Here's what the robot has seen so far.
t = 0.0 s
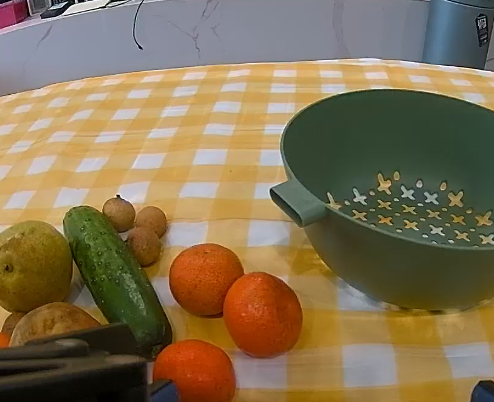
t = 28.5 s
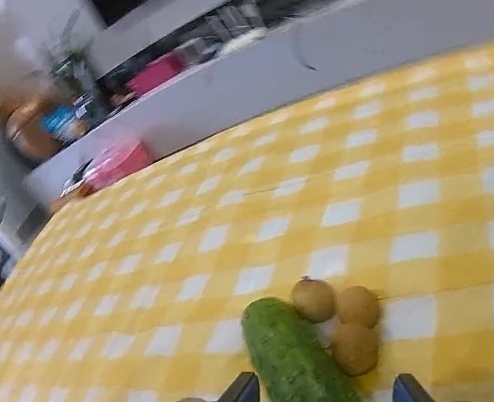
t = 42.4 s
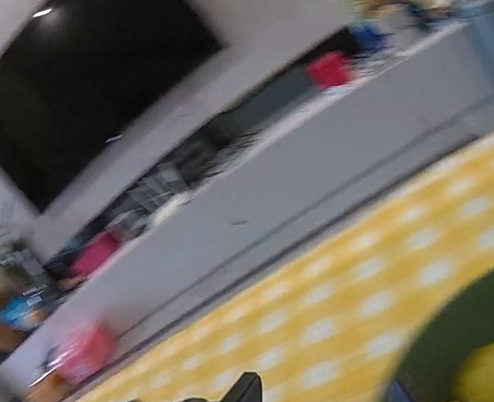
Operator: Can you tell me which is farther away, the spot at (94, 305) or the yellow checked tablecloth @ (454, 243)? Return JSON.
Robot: {"estimate": "spot at (94, 305)"}
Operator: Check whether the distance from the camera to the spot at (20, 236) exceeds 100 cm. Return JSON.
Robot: {"estimate": true}
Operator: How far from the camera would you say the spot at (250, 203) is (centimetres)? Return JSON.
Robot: {"estimate_cm": 172.9}
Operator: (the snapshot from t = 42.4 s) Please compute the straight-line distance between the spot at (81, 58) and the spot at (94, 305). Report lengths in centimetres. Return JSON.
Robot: {"estimate_cm": 109.4}
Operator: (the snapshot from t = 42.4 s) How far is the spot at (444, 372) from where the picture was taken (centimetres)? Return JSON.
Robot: {"estimate_cm": 21.4}
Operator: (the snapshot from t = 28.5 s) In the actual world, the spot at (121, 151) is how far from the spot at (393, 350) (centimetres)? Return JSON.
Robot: {"estimate_cm": 199.6}
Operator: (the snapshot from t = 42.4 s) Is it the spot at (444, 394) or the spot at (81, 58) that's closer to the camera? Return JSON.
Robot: {"estimate": "spot at (444, 394)"}
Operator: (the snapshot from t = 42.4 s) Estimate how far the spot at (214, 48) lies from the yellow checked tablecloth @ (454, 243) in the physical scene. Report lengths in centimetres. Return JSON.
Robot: {"estimate_cm": 148.1}
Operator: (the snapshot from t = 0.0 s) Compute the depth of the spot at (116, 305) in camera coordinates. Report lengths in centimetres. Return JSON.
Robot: {"estimate_cm": 24.7}
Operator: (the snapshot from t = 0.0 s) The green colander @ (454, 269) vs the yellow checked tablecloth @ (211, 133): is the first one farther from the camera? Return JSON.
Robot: {"estimate": false}
